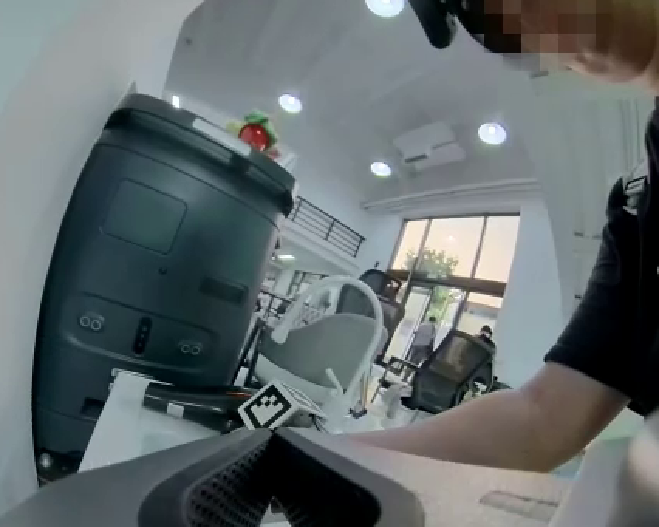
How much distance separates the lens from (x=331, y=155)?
622.8 cm

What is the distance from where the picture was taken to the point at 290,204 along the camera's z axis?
2.150 feet

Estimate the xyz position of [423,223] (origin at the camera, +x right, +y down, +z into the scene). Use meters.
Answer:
(2.595, -1.143, 6.612)

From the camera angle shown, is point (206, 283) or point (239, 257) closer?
point (206, 283)

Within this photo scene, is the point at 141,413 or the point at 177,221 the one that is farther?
the point at 177,221

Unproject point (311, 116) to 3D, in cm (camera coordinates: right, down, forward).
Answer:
(-28.3, -341.0, 516.5)

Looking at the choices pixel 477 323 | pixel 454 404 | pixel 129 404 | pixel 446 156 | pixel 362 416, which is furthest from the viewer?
pixel 446 156

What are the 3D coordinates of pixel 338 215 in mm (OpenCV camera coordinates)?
(261, -1395, 6959)

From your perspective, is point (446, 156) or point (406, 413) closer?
point (406, 413)

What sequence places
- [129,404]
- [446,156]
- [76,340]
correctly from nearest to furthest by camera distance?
[129,404] → [76,340] → [446,156]

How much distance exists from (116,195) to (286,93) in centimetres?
554.6

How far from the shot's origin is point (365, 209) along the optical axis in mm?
7389

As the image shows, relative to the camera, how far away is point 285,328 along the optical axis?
1.454 feet

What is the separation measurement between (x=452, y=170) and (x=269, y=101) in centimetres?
434.8

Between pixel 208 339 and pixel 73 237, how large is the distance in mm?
391

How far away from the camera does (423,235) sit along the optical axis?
6454mm

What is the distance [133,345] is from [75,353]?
5.56 inches

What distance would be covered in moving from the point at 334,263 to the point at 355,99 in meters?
4.199

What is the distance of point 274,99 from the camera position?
478.7 centimetres

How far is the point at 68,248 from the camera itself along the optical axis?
30.1cm

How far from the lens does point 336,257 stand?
7.043m

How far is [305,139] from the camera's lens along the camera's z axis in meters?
5.777

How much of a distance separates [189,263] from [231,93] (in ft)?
19.503
